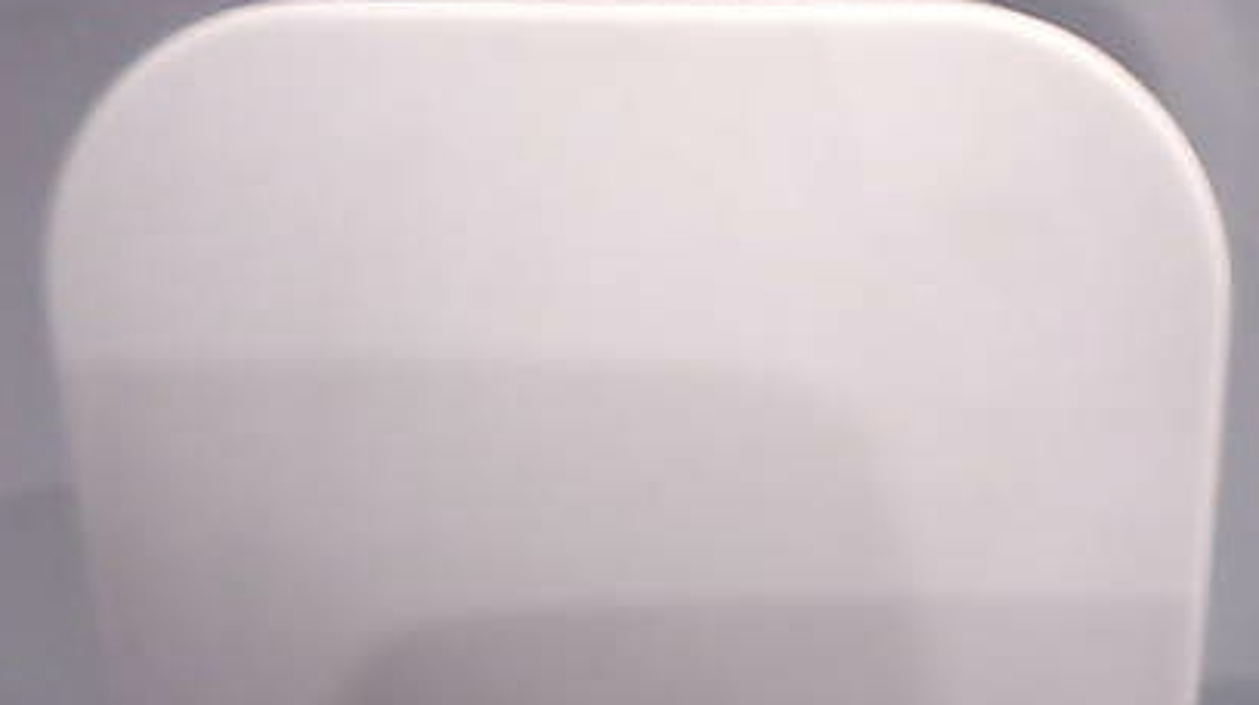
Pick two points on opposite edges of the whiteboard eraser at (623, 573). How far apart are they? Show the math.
Actual span: about 6.1 cm
Opposite edges: (88, 573), (1207, 573)
Span in pixels = 1207 - 88 = 1119 px
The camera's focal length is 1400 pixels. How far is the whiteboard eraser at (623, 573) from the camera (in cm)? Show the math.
Distance from the camera = focal length * actual span / span in pixels = 1400 * 6.1 / 1119 = 7.6 cm
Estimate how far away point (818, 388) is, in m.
0.075
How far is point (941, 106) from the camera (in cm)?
7.1
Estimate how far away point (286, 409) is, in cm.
7.5
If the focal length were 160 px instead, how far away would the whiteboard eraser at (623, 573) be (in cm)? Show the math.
Distance from the camera = focal length * actual span / span in pixels = 160 * 6.1 / 1119 = 0.9 cm
